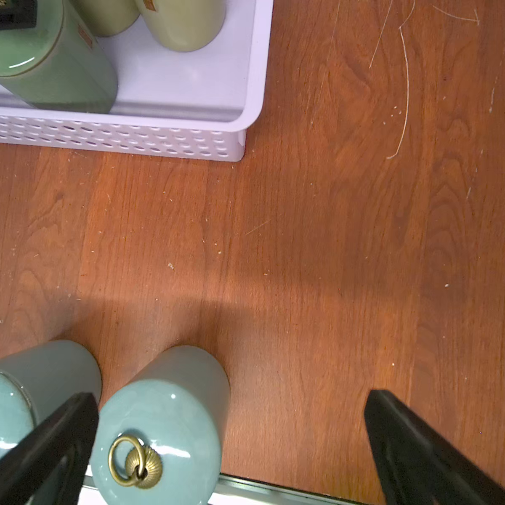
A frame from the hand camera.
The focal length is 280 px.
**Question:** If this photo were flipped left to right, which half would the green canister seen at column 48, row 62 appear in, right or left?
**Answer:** right

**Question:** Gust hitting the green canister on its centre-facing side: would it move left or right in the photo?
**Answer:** left

